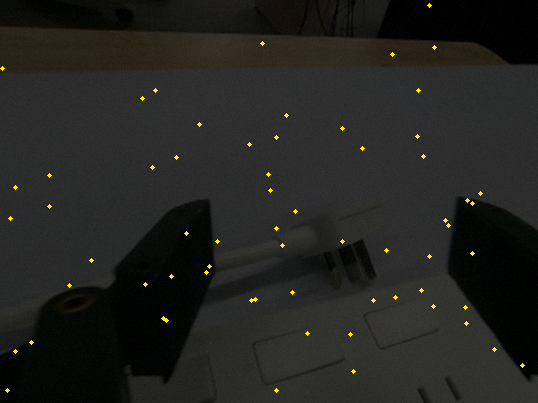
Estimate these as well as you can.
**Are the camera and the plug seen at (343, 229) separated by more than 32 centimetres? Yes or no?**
no

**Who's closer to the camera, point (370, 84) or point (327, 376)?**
point (327, 376)

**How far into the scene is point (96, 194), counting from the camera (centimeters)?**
18.0 centimetres

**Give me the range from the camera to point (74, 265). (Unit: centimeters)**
15.4 centimetres

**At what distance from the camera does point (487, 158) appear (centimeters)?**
27.7 centimetres

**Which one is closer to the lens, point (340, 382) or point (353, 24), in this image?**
point (340, 382)

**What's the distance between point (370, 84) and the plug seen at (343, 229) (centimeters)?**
20.5 centimetres

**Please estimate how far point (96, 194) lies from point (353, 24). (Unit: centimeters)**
176.6 centimetres

